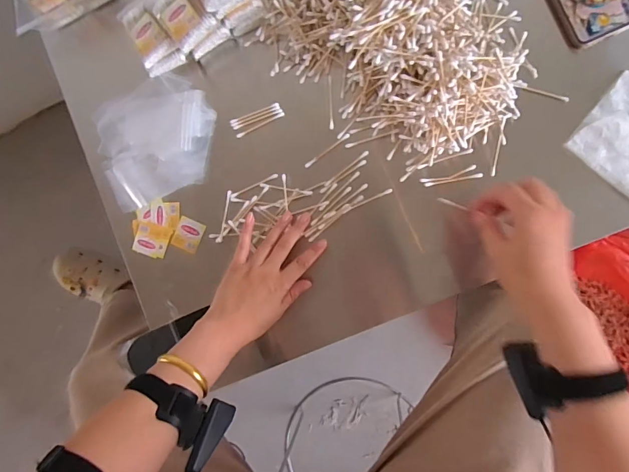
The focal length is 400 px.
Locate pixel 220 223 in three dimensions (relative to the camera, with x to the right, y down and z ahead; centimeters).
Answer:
(-13.0, -1.7, 55.2)

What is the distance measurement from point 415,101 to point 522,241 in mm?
206

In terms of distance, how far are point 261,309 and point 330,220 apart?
0.479ft

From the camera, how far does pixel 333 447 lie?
3.115ft

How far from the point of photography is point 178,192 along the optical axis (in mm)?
561

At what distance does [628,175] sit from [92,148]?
706mm

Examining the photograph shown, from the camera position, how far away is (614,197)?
505 mm

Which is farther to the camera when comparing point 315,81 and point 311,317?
point 311,317

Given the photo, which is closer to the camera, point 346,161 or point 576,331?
point 576,331

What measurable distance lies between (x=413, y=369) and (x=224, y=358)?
64.5 cm

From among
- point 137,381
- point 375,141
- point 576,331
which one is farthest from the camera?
point 375,141

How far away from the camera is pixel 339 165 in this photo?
1.738ft

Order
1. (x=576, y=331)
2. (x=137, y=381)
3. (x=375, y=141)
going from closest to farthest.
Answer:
(x=576, y=331), (x=137, y=381), (x=375, y=141)

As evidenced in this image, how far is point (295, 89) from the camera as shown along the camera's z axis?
0.541 metres

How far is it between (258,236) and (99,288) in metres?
0.566

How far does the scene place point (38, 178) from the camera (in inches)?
50.66

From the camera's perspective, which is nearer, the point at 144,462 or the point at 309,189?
the point at 144,462

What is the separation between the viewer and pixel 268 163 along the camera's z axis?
1.788 feet

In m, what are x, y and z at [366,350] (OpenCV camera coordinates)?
(0.127, 0.278, 0.976)

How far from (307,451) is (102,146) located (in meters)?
0.794

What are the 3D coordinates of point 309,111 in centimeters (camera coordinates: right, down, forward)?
(-0.7, -16.7, 53.9)

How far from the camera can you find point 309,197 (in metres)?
0.537

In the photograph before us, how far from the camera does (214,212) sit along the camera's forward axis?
1.815 feet
